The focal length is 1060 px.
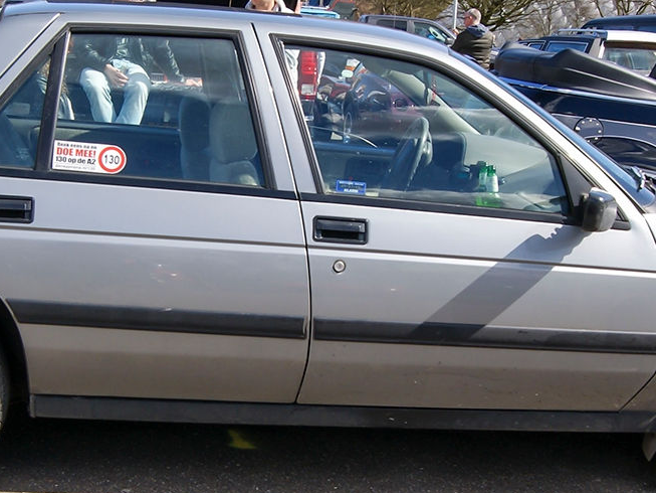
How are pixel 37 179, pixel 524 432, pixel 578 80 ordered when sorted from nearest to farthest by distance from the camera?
pixel 37 179 → pixel 524 432 → pixel 578 80

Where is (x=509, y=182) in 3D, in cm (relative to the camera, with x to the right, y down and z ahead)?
(61, -21, 357)

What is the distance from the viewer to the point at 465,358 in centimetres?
348

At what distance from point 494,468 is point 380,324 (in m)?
0.99

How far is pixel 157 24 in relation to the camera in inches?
137

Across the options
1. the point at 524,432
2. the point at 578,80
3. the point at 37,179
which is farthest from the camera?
the point at 578,80

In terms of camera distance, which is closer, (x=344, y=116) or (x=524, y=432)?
(x=344, y=116)

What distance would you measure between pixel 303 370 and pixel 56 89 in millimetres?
1209

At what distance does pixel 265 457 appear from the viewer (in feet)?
12.9

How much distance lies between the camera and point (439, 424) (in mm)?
3600

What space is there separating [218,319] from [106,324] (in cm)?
35

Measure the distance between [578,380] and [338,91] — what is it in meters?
1.26

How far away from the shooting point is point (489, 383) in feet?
11.7

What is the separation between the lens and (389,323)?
3.39 meters

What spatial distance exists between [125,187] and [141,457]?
1090mm

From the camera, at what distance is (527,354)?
352 cm

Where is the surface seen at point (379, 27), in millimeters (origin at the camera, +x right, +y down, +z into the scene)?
(182, -782, 3774)

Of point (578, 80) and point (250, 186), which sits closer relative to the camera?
point (250, 186)

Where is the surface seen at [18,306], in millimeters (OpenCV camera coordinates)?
(-963, 186, 3251)

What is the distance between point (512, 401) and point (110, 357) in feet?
4.46

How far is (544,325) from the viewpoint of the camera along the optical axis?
350 centimetres

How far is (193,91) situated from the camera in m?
3.46

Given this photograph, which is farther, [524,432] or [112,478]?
[524,432]
